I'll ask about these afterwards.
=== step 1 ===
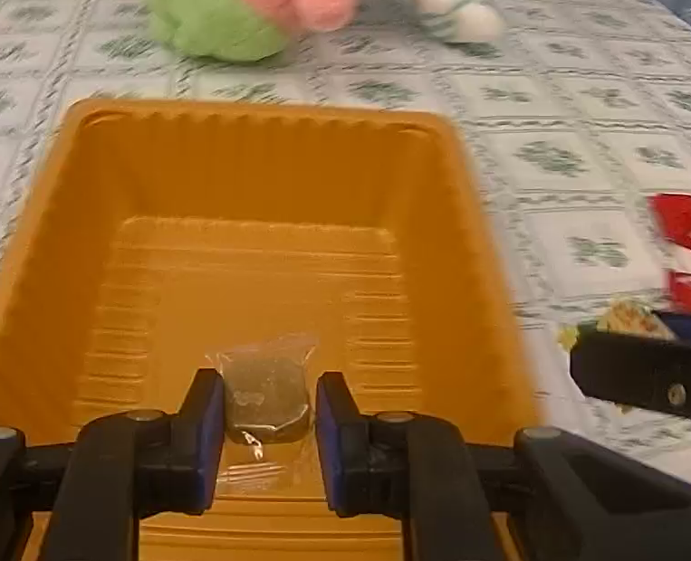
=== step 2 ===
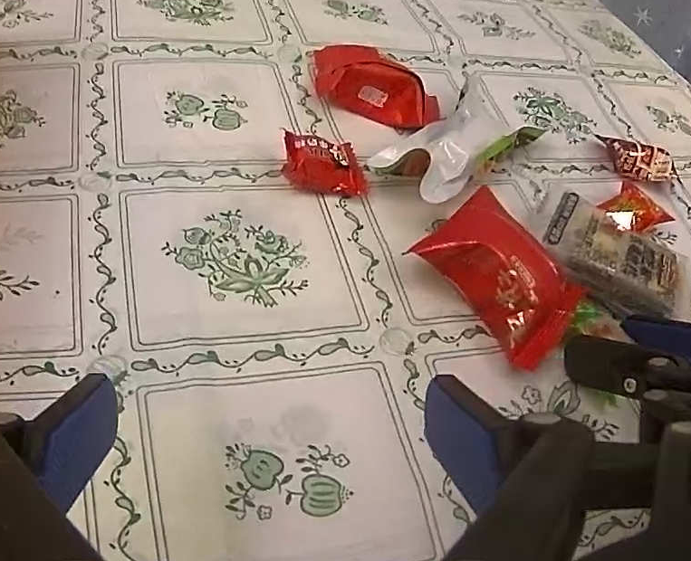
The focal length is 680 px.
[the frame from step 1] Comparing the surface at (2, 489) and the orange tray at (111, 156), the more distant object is the orange tray at (111, 156).
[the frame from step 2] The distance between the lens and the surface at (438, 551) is 19.4 centimeters.
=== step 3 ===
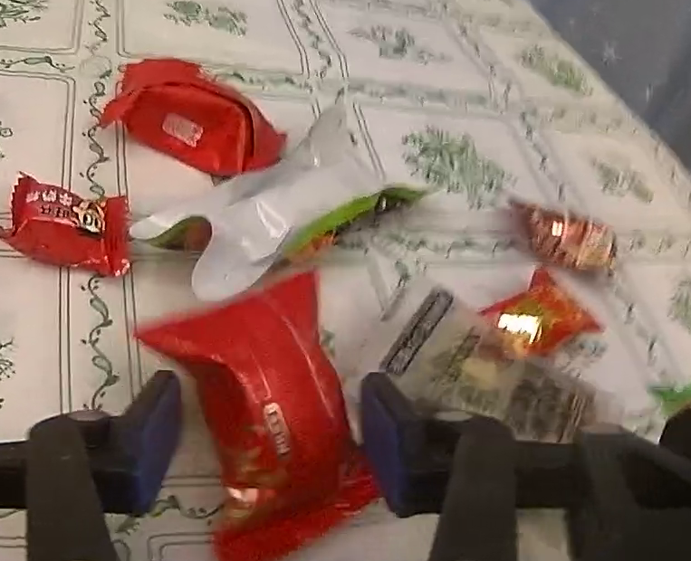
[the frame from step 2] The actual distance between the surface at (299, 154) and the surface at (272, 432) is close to 11.3 centimeters.
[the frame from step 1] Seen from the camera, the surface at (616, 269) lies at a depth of 38.7 centimeters.
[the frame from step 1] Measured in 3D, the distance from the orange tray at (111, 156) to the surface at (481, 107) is 27.9 centimeters.
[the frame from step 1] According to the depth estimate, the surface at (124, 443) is 9.1 centimeters from the camera.
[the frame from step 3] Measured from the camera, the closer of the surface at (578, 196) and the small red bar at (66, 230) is the small red bar at (66, 230).
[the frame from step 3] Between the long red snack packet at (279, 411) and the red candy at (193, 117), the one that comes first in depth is the long red snack packet.
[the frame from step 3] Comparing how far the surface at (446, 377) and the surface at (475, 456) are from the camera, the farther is the surface at (446, 377).
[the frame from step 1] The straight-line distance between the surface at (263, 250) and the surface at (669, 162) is 31.9 centimeters.
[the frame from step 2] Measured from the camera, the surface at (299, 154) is 26.3 centimeters away.
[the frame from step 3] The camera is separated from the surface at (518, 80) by 34.5 centimeters.
